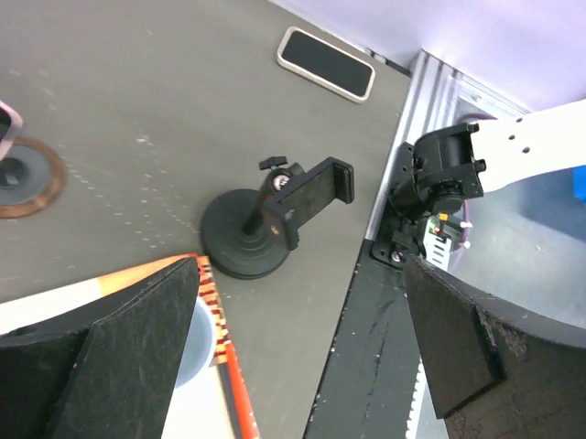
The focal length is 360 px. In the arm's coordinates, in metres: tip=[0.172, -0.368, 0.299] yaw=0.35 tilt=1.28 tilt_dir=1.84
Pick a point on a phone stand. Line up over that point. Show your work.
Phone stand: pixel (249, 228)
Going straight down, the gripper lands at: (234, 330)
Error right in the picture ≈ 0.005 m
Error up in the picture ≈ 0.107 m
Picture right, in the arm's axes = (cos(yaw), sin(yaw)) = (cos(0.35), sin(0.35)) = (0.939, 0.343)
Picture up, in the arm's axes = (-sin(yaw), cos(yaw)) = (-0.343, 0.939)
Move = error right * picture right + error up * picture up = 0.005 * (0.939, 0.343) + 0.107 * (-0.343, 0.939) = (-0.032, 0.102) m
Target = tip + move = (0.172, -0.368) + (-0.032, 0.102) = (0.140, -0.266) m
Length of the move = sqrt((-0.032)^2 + 0.102^2) = 0.107 m
Lined up already (within 0.02 m)? 0.107 >= 0.02, so no
